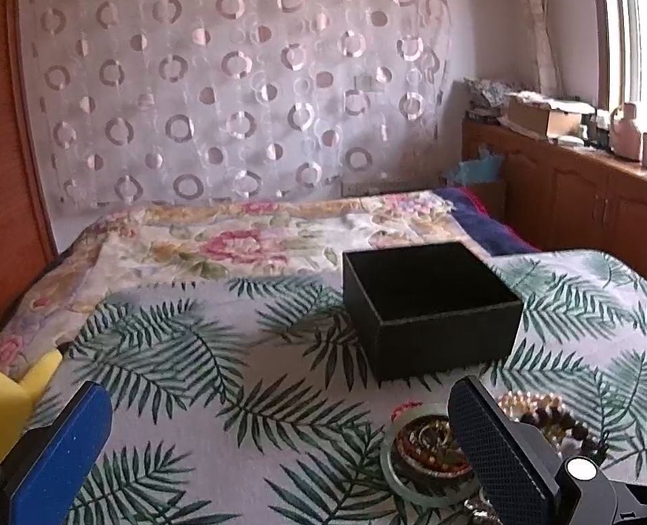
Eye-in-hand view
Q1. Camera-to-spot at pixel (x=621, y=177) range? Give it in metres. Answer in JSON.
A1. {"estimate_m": 1.24}

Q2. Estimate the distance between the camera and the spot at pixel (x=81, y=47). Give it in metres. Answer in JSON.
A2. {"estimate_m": 1.68}

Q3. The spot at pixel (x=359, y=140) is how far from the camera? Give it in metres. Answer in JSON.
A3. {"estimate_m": 2.21}

